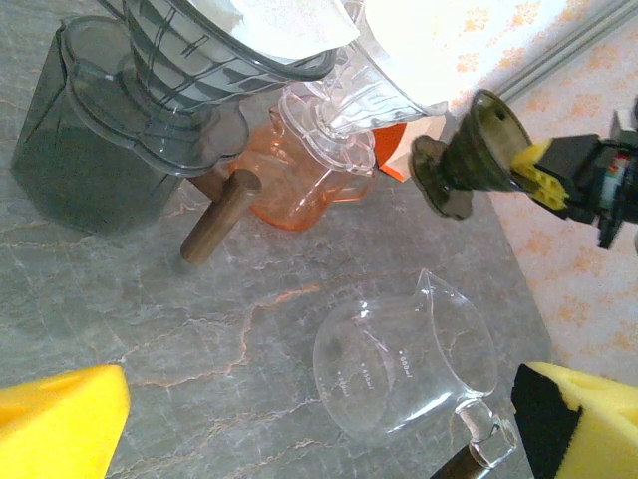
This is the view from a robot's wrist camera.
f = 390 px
I'm curious how wide the wooden handle at (242, 187) is. (Unit: inches) Digits only. -> 0.7
